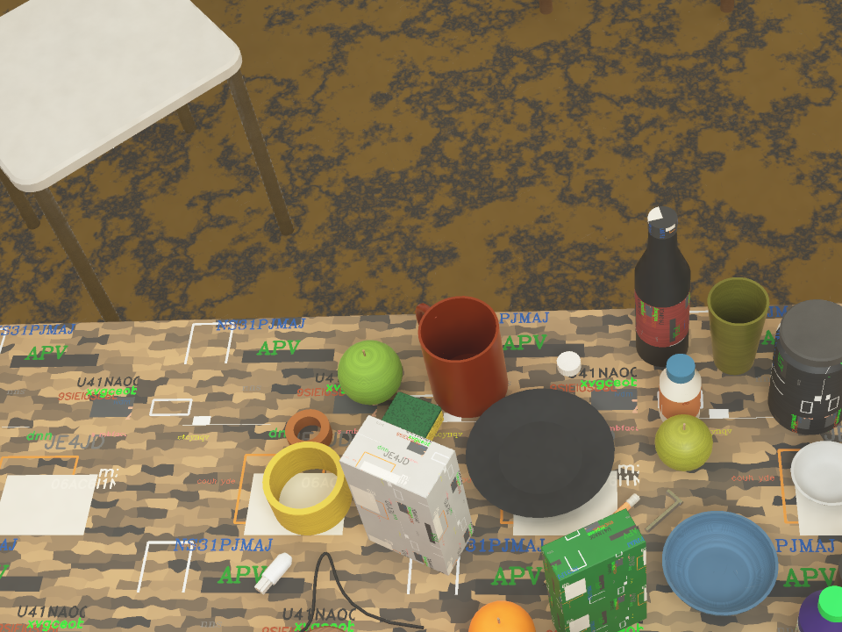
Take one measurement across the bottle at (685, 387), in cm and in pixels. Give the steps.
Actual span ≈ 4.3 cm
Opposite edges: (660, 387), (700, 387)
Apparent span = 700 − 660 = 40 px
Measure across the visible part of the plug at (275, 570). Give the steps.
Actual span ≈ 5.0 cm
Opposite edges: (258, 591), (289, 555)
Apparent span = √((289 − 258)² + (591 − 555)²) = 48 px
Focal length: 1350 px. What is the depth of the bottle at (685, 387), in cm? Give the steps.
Distance from the camera = focal length × actual span / apparent span = 1350 × 4.3 / 40 = 145.1 cm
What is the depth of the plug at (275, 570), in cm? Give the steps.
Distance from the camera = focal length × actual span / apparent span = 1350 × 5.0 / 48 = 140.6 cm
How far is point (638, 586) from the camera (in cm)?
130.8
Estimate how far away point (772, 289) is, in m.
2.402
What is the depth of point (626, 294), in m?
2.440
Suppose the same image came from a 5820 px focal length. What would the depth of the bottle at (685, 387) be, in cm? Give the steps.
Distance from the camera = focal length × actual span / apparent span = 5820 × 4.3 / 40 = 625.6 cm
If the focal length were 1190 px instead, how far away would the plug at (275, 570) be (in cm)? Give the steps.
Distance from the camera = focal length × actual span / apparent span = 1190 × 5.0 / 48 = 124.0 cm
